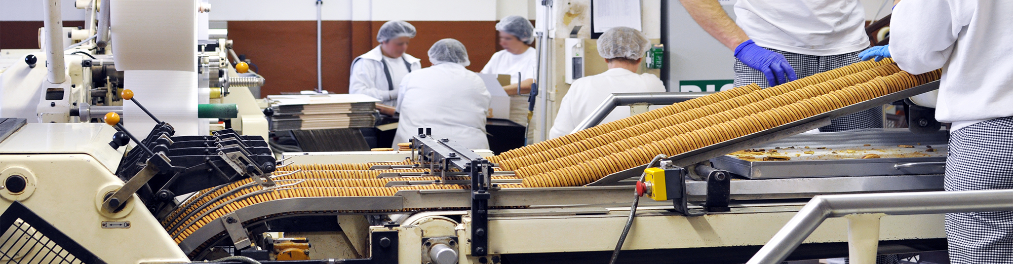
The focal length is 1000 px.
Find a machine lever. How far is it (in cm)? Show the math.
Pixel: (140, 176)
Endpoints: (118, 210), (141, 142)
Size in the image = √((141 − 118)² + (210 − 142)²) = 72 px
Real size ≈ 18.5 cm
Distance from the camera = focal length × real size ÷ size in the image = 1000 × 18.5 ÷ 72 = 256.9 cm
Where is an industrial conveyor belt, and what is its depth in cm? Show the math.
Pixel: (569, 152)
Endpoints: (168, 225), (934, 79)
Size in the image = √((934 − 168)² + (225 − 79)²) = 780 px
Real size ≈ 241.0 cm
Distance from the camera = focal length × real size ÷ size in the image = 1000 × 241.0 ÷ 780 = 309.0 cm
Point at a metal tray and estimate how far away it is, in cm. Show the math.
Pixel: (843, 155)
Endpoints: (713, 163), (946, 149)
Size in the image = √((946 − 713)² + (163 − 149)²) = 233 px
Real size ≈ 75.4 cm
Distance from the camera = focal length × real size ÷ size in the image = 1000 × 75.4 ÷ 233 = 323.6 cm
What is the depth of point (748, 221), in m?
2.895
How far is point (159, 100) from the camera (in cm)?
324.2
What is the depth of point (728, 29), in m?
4.380
